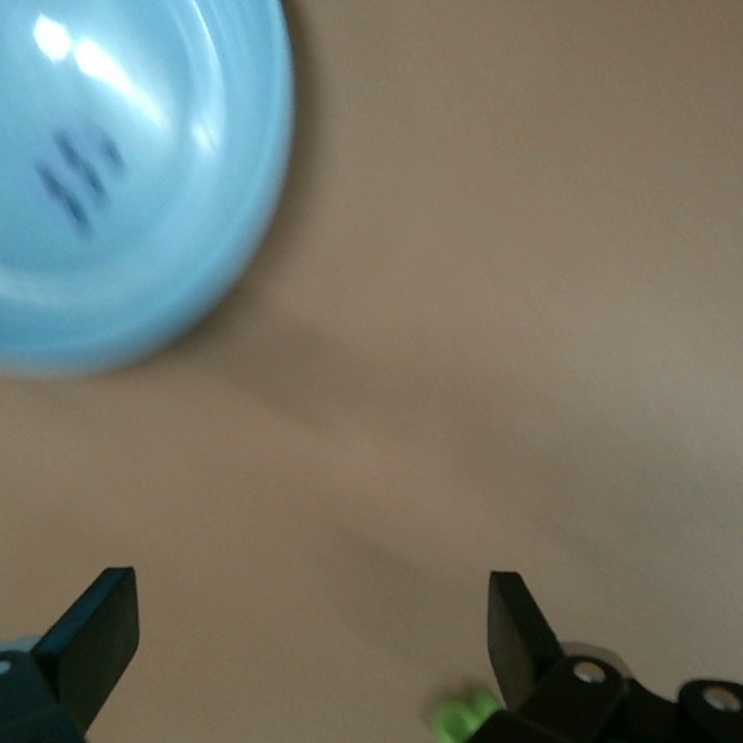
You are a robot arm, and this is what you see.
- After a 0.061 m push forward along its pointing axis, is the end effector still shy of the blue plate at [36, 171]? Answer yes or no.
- Yes
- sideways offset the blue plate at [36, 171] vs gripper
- 0.111 m to the left
